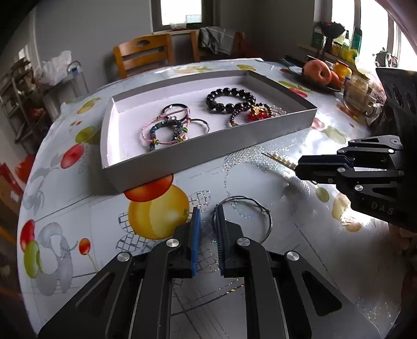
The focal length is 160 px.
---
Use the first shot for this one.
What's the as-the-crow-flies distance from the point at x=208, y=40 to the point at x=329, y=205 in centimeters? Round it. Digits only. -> 116
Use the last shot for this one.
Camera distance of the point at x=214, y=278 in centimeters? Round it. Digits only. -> 10
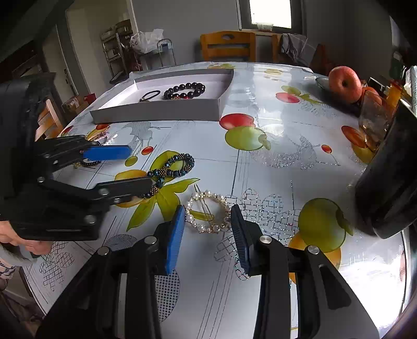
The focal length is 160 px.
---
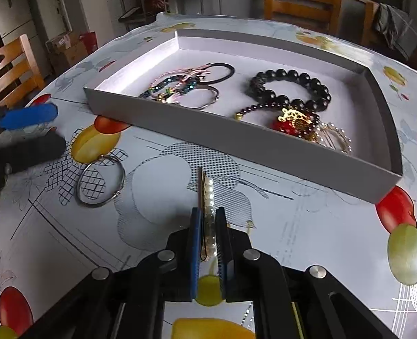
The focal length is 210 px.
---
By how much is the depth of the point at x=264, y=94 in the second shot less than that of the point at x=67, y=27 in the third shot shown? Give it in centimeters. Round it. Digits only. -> 158
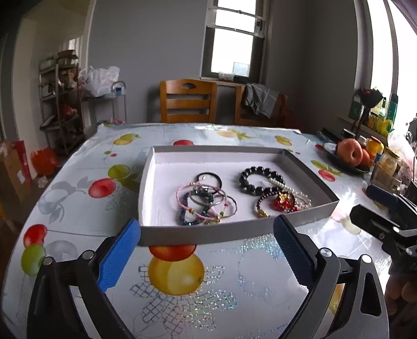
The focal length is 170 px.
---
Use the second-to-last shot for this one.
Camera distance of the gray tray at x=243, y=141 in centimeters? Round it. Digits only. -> 14
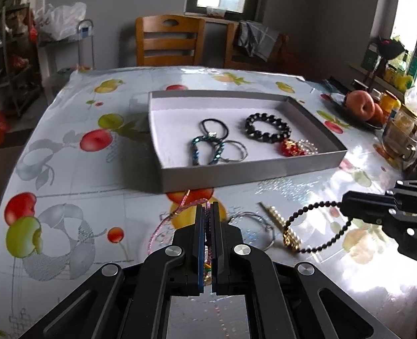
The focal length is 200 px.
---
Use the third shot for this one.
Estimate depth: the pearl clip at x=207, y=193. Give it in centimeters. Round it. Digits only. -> 14
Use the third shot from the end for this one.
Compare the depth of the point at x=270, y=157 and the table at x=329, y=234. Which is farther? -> point at x=270, y=157
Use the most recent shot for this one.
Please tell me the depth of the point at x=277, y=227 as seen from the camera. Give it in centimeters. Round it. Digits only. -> 20
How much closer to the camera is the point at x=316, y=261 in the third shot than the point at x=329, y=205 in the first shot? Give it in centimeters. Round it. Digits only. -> 2
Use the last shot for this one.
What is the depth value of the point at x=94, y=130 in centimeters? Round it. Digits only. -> 28
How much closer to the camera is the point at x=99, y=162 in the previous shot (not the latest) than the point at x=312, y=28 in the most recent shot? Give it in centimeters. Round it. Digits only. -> 75
